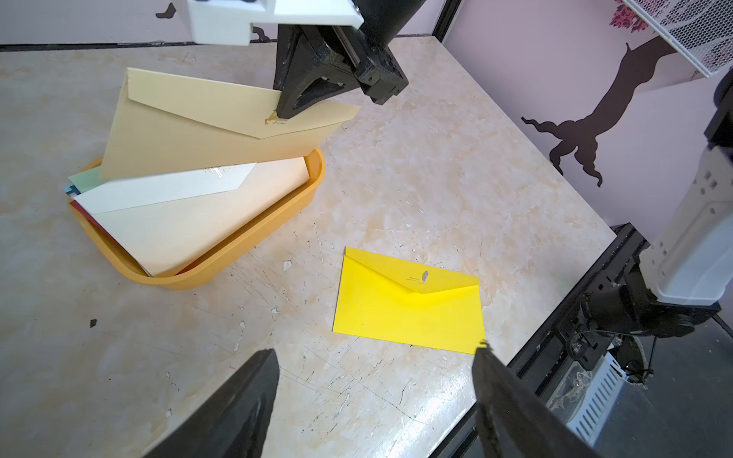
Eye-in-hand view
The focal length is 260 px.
Looking at this wrist camera image, in which direction, left or right, would the cream envelope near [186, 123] have to be shifted to sit in line with the gripper?
right
Would the storage box near [250, 234] remain out of reach after the fingertips travel 300 millimetres straight toward it? Reply YES or NO.
NO.
Does moving the gripper forward 60 millimetres result in the fingertips passing the cream envelope? Reply YES or NO.
NO.
Image-space vertical direction of the storage box near [250, 234] relative to the cream envelope: up or down?
down
